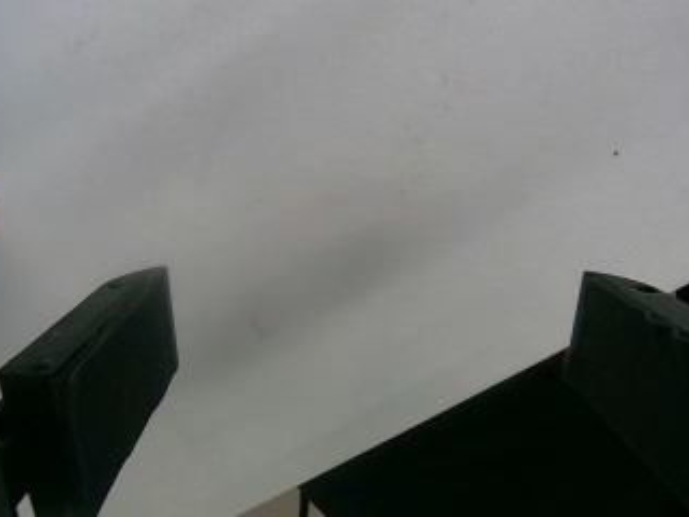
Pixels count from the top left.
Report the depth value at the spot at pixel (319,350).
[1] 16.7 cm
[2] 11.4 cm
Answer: 1
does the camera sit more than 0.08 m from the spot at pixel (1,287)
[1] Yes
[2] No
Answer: 1
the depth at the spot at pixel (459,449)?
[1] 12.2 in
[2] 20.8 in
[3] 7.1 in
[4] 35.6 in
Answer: 3
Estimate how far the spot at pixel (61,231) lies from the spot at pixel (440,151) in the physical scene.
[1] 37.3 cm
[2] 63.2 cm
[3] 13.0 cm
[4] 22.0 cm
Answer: 3
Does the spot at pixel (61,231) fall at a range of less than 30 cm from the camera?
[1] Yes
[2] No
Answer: 1
